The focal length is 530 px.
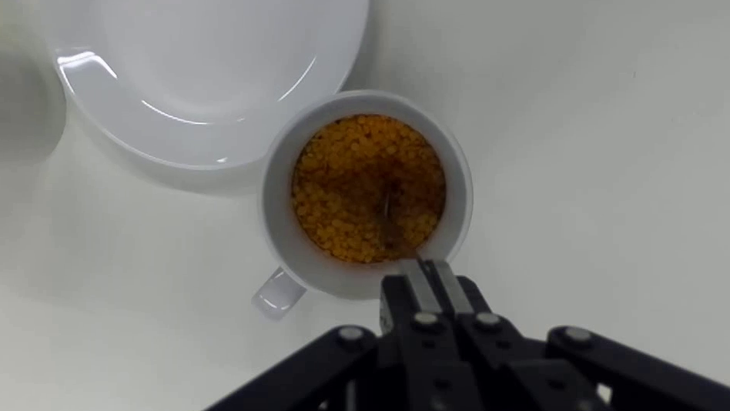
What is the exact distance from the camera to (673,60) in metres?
0.298

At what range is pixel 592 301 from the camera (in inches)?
12.35

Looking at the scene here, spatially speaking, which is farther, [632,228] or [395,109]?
[632,228]

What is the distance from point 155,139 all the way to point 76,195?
68 mm

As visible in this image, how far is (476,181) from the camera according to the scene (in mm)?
310

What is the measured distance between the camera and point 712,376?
315mm

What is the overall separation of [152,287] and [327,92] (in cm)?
16.5

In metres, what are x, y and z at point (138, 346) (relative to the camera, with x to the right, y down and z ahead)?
(-0.149, 0.093, 0.332)

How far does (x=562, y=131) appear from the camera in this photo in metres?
0.305

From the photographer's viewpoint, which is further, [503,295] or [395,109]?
[503,295]

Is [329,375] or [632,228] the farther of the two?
[632,228]

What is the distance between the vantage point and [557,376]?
0.100 m

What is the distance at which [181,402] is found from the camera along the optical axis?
334 millimetres

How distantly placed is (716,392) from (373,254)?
12.9 centimetres

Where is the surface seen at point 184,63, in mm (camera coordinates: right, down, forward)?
(-107, -84, 308)

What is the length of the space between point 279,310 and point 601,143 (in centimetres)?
20.8

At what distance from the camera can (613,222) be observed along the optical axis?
0.308 m

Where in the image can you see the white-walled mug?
[281, 194]
